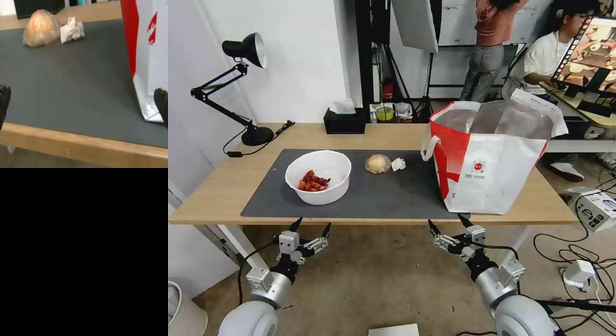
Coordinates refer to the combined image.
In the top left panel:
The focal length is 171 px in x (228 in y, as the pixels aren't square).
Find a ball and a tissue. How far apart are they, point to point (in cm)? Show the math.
Ball: at (41, 27), depth ≈ 42.7 cm
Tissue: at (71, 29), depth ≈ 41.7 cm
Offset in the image plane ≈ 7.6 cm
Depth offset = 42.7 − 41.7 = 1.0 cm
Total distance = √(offset in the image plane² + depth offset²) = √(7.6² + 1.0²) = 7.7 cm
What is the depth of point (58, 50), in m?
0.406
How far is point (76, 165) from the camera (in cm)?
113.9
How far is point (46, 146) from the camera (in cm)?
22.1
